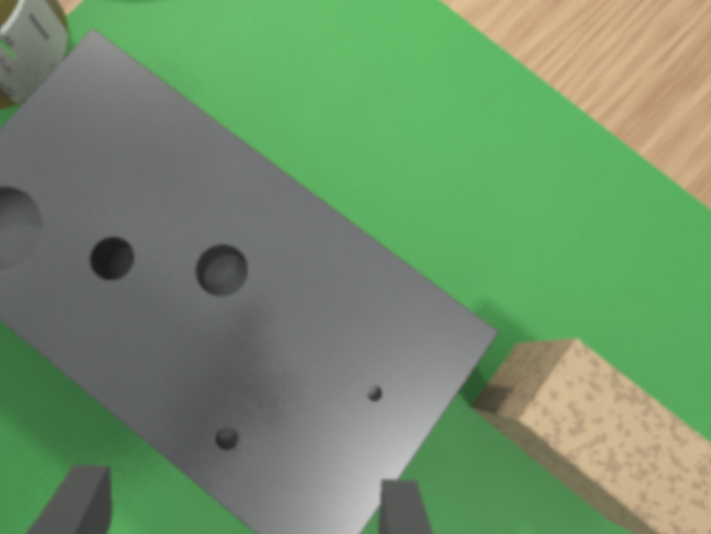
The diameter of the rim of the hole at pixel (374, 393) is 0.5 cm.
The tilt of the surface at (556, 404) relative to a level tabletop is 0°.
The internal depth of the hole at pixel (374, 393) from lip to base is 0.6 cm.
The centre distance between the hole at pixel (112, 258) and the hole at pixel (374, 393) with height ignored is 10.3 cm.
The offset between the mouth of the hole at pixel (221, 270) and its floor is 2.4 cm.
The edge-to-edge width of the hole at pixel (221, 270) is 1.8 cm.
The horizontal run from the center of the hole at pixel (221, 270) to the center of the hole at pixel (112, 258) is 3.9 cm.
